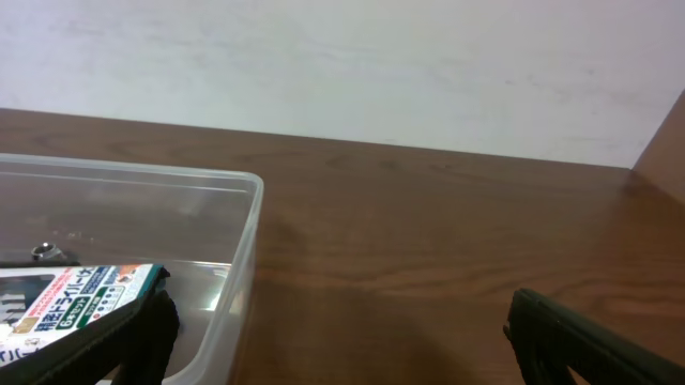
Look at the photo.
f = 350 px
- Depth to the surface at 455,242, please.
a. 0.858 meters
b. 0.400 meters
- b.
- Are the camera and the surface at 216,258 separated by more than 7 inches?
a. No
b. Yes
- b.
